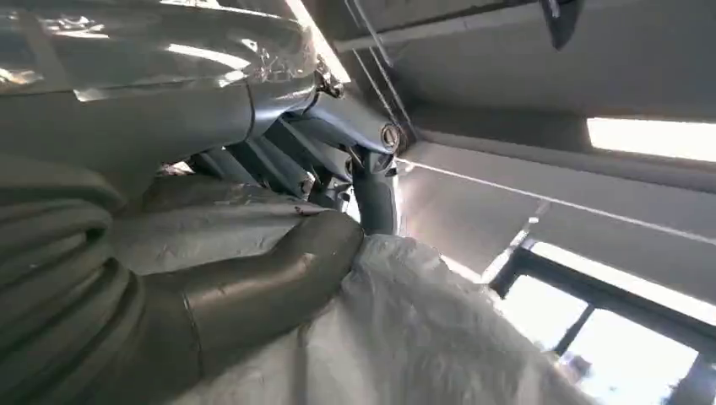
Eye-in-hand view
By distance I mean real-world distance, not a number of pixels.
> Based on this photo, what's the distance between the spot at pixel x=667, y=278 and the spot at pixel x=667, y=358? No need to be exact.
0.3 m.
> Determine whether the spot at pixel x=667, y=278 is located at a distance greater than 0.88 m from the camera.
Yes.
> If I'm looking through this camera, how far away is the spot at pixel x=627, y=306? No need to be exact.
1.8 m.
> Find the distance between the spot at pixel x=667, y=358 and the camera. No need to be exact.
1.6 m.
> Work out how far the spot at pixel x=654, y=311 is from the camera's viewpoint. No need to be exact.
1.7 m.
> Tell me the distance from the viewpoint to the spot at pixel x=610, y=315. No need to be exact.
1.8 m.
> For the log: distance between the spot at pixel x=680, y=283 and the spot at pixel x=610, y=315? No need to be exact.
0.3 m.
